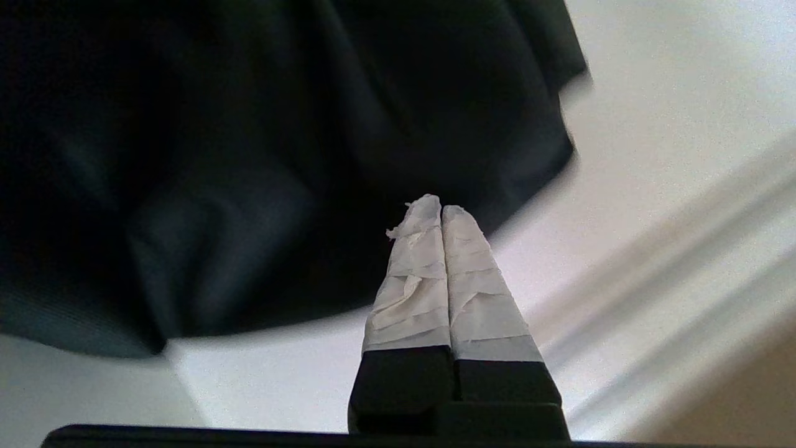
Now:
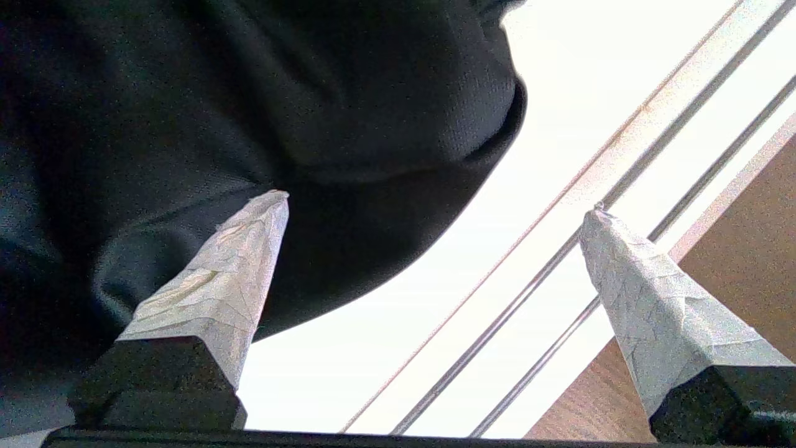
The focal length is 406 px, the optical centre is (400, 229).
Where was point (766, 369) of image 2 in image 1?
on the gripper
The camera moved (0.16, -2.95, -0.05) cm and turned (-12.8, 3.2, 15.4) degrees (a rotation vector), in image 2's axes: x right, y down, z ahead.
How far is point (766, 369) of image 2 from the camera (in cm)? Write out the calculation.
Same point in image 1: it moves with the camera, so can't triangulate
Estimated depth ≈ 6.4 cm
